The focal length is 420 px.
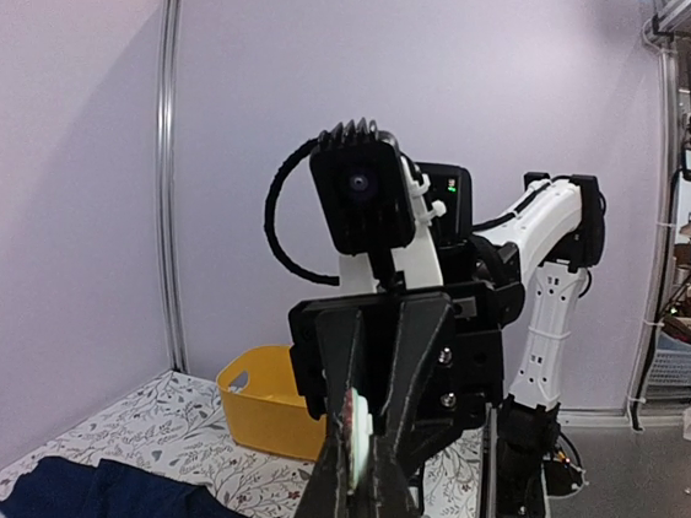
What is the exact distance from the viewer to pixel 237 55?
802 mm

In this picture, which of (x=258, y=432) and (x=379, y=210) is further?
(x=258, y=432)

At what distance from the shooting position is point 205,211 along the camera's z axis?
89.1cm

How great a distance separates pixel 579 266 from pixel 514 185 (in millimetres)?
264

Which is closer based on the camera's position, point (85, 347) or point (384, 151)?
point (384, 151)

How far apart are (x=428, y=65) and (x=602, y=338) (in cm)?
59.8

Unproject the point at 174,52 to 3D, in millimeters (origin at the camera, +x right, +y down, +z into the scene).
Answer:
(-406, -483, 849)

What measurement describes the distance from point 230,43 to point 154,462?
83.0 centimetres

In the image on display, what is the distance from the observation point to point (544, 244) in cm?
38.1

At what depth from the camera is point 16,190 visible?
0.54 metres

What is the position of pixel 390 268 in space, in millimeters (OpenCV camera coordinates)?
(20, 4, 188)

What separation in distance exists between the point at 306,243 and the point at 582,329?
0.56 m

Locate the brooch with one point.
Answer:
[361,437]

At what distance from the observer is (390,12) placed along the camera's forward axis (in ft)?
2.26

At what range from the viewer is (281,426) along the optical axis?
0.61 meters

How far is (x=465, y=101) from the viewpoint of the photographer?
68.0 cm

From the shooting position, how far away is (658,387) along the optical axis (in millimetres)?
712

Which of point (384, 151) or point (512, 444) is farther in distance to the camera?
point (512, 444)
